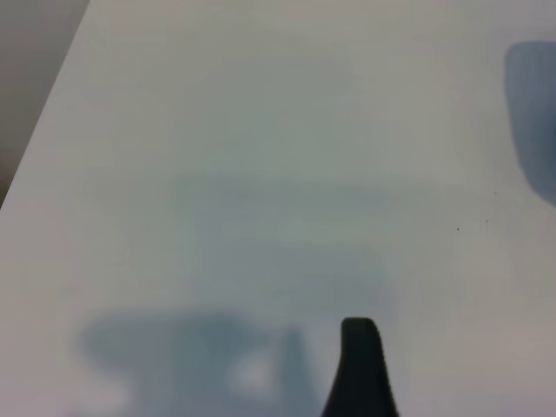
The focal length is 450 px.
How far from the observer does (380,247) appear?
0.300 meters

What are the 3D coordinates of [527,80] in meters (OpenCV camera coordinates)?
(0.208, -0.100, 0.386)

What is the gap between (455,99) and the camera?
374 mm

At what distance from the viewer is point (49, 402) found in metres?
0.247

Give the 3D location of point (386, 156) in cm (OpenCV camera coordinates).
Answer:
(7.8, -3.0, 34.0)

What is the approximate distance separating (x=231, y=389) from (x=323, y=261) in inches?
3.74

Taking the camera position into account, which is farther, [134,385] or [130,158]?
[130,158]

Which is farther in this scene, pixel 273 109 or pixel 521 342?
pixel 273 109

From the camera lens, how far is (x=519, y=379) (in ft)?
0.867

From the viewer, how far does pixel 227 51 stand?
1.309 feet

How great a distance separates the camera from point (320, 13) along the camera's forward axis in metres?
0.428

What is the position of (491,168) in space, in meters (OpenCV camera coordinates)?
(0.155, -0.022, 0.337)

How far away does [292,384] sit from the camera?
0.256 meters

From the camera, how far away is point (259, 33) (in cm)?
41.2

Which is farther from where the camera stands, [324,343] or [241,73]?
[241,73]

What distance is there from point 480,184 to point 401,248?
8.3cm

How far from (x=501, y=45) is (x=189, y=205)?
0.312m

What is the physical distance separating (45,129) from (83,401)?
210 mm

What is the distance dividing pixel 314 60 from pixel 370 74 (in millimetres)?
51

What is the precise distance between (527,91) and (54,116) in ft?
1.274

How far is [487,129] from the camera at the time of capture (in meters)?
0.357
